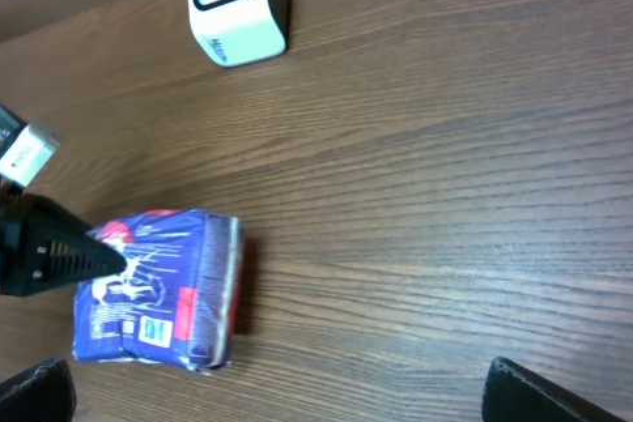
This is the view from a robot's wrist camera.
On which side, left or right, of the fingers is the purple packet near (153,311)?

left

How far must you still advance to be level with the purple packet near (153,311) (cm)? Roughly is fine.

about 20 cm

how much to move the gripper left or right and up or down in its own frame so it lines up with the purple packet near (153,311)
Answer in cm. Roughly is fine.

9 cm to the left, 12 cm down

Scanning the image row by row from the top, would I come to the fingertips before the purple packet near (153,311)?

no

